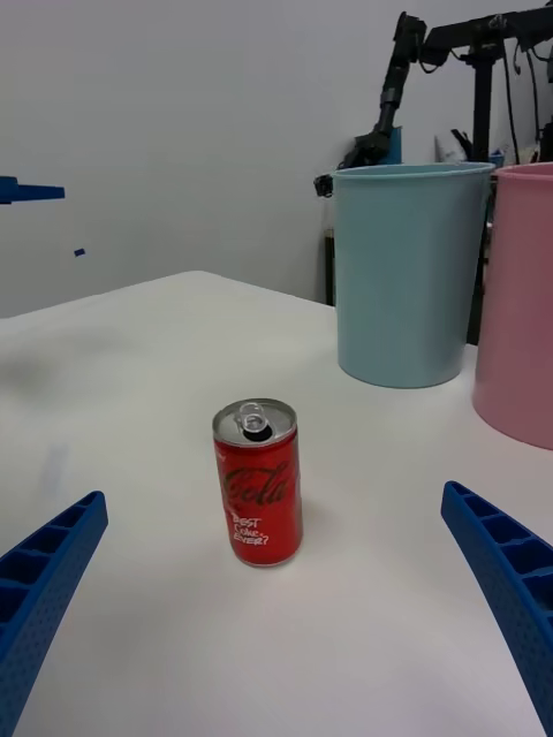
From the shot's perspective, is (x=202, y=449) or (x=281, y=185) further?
(x=281, y=185)

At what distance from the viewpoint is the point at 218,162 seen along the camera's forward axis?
157.8 centimetres

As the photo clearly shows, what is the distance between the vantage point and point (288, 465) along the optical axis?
0.886 ft

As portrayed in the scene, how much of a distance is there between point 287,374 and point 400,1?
2172 millimetres

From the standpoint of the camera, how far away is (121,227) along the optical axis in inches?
56.02

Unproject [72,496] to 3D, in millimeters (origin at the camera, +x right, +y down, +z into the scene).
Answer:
(-166, 104, 374)

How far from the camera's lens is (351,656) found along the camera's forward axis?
9.57 inches

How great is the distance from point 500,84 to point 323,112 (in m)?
1.404

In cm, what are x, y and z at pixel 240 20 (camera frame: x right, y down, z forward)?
(-10.6, -116.6, 147.8)

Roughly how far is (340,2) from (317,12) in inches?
5.32

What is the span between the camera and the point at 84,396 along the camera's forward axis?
53.0 cm

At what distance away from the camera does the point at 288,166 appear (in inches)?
70.35

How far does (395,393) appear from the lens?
1.621ft

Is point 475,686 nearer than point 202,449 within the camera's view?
Yes

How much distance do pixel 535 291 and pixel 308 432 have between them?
0.226 meters

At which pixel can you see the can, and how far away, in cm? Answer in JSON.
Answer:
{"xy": [259, 480], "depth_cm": 26.4}

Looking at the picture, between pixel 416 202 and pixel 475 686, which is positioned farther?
pixel 416 202

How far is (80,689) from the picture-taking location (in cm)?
23.7
